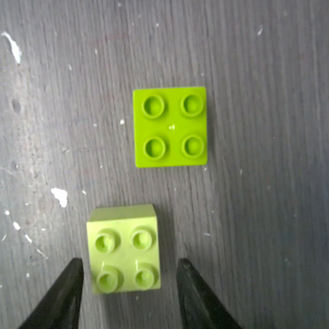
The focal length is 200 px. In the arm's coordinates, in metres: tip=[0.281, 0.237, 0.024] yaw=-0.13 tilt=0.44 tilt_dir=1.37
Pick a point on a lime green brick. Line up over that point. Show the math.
Lime green brick: pixel (169, 126)
Going straight down, the gripper lands at: (137, 267)
Error right in the image ~ 0.012 m
Error up in the image ~ 0.062 m
Image right, in the arm's axes = (cos(yaw), sin(yaw)) = (cos(-0.13), sin(-0.13)) = (0.992, -0.130)
Image up, in the arm's axes = (-sin(yaw), cos(yaw)) = (0.130, 0.992)
Move = error right * image right + error up * image up = 0.012 * (0.992, -0.130) + 0.062 * (0.130, 0.992) = (0.020, 0.060) m
New position = tip + move = (0.281, 0.237) + (0.020, 0.060) = (0.301, 0.297) m
Distance to move = sqrt(0.020**2 + 0.060**2) = 0.063 m
Lined up before the move (within 0.02 m)? 0.063 >= 0.02, so no
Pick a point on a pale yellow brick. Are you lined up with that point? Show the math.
Pale yellow brick: pixel (124, 249)
Going straight down, the gripper lands at: (137, 267)
Error right in the image ~ -0.007 m
Error up in the image ~ 0.012 m
Image right, in the arm's axes = (cos(yaw), sin(yaw)) = (cos(-0.13), sin(-0.13)) = (0.992, -0.130)
Image up, in the arm's axes = (-sin(yaw), cos(yaw)) = (0.130, 0.992)
Move = error right * image right + error up * image up = -0.007 * (0.992, -0.130) + 0.012 * (0.130, 0.992) = (-0.005, 0.013) m
New position = tip + move = (0.281, 0.237) + (-0.005, 0.013) = (0.276, 0.250) m
Distance to move = sqrt((-0.005)**2 + 0.013**2) = 0.014 m
Lined up (within 0.02 m)? 0.014 < 0.02, so yes
